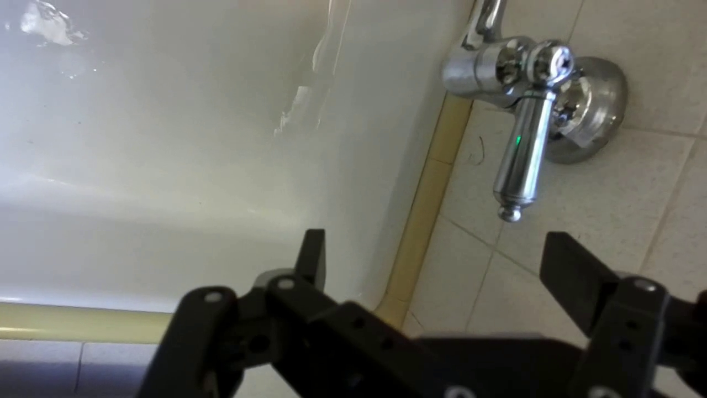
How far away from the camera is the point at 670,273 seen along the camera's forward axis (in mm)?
209

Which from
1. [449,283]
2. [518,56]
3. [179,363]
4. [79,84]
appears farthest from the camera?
[79,84]

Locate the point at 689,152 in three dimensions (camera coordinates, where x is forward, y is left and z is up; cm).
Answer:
(21.1, -17.3, 2.5)

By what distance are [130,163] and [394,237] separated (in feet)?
1.029

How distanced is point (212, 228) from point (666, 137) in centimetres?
45.4

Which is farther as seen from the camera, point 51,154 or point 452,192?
point 51,154

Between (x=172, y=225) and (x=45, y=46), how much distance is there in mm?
221

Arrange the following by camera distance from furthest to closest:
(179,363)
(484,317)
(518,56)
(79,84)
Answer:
1. (79,84)
2. (484,317)
3. (518,56)
4. (179,363)

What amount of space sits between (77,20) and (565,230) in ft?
1.616

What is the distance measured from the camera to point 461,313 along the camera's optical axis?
1.159 feet

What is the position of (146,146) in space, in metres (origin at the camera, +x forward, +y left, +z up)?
(0.467, 0.242, 0.063)

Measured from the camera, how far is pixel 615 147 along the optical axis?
0.821ft

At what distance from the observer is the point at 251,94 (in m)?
0.488

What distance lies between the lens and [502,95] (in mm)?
212

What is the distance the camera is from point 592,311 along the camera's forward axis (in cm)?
12.6

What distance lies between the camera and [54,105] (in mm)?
428

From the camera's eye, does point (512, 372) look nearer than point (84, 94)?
Yes

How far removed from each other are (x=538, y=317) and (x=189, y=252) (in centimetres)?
35.1

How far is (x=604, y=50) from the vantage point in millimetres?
270

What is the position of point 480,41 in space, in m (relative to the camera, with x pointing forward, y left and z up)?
(0.228, -0.070, 0.089)

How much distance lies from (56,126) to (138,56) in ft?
0.375

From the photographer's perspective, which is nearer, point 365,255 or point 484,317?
point 484,317

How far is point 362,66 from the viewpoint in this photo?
19.53 inches
